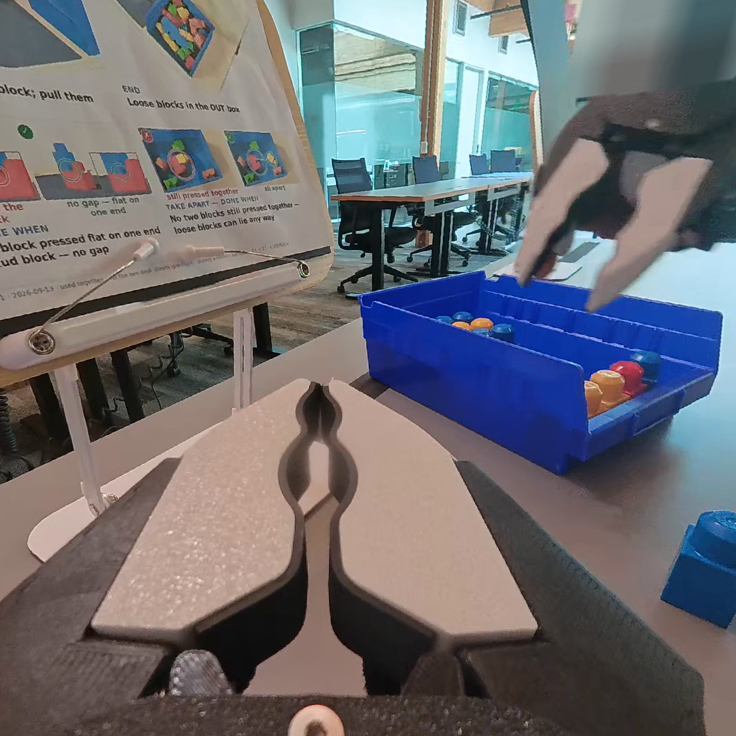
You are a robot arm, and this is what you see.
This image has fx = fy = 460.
Which of these two is further from the camera: the spot at pixel (15,377), the spot at pixel (230,461)? Format: JSON
=> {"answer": "spot at pixel (15,377)"}
Tell me the depth offset from the spot at pixel (70,75) to the spot at pixel (170,19). [cm] Format: JSON
=> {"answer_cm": 5.6}
Which is farther from the spot the photo was taken from, the spot at pixel (18,248) or the spot at pixel (579,434)? Format: JSON
=> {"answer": "spot at pixel (579,434)"}
If I'm looking through this camera, how far away is the spot at pixel (53,465) (cm)? Format: JSON
=> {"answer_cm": 39.8}
